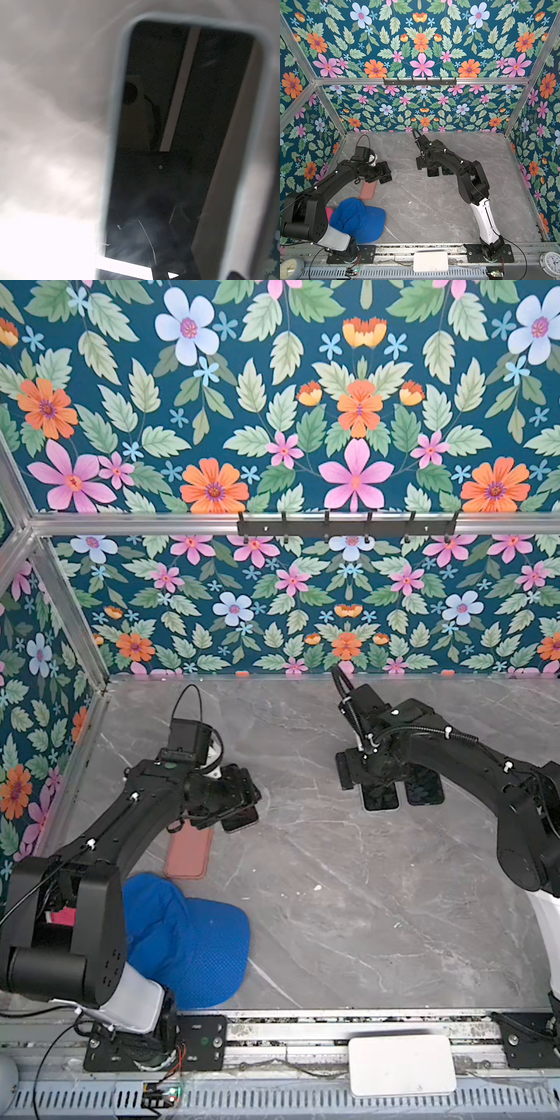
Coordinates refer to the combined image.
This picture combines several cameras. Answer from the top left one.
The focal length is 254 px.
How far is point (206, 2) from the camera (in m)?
0.133
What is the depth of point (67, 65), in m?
0.141
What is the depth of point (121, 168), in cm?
14.7
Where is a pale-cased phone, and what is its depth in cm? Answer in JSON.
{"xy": [176, 164], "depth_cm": 14.5}
